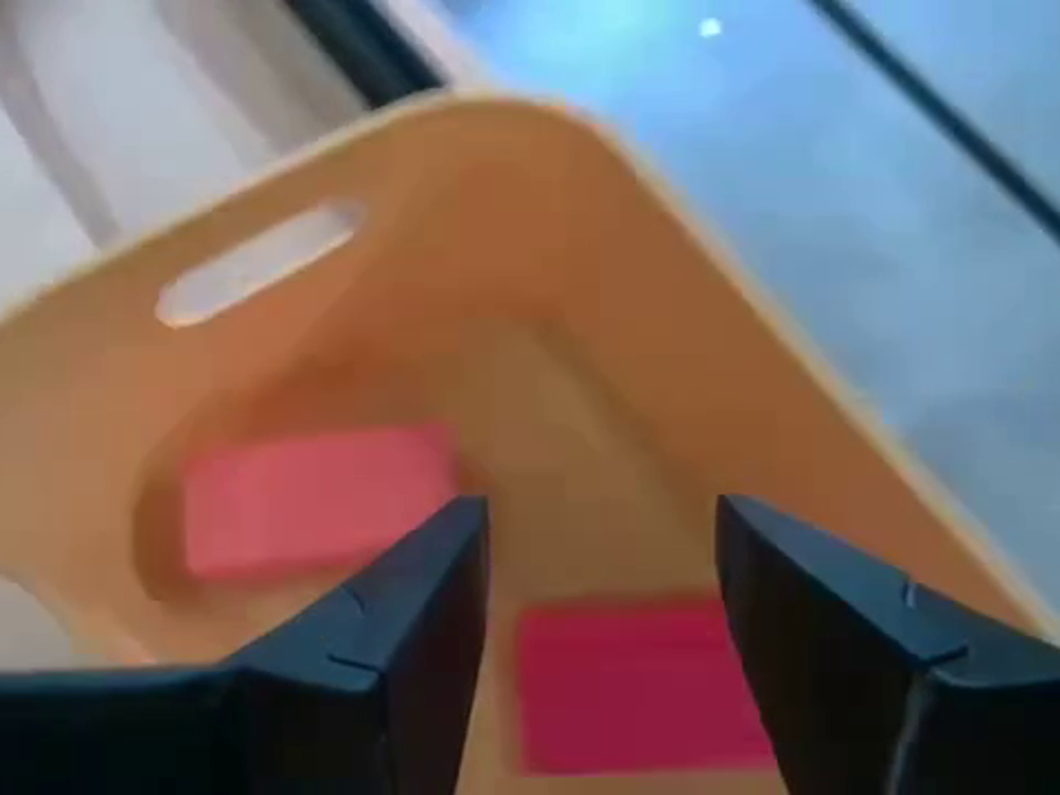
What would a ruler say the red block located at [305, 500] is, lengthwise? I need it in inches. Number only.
2.3
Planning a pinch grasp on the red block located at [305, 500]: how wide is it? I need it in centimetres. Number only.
2.9
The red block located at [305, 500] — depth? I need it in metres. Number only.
0.159
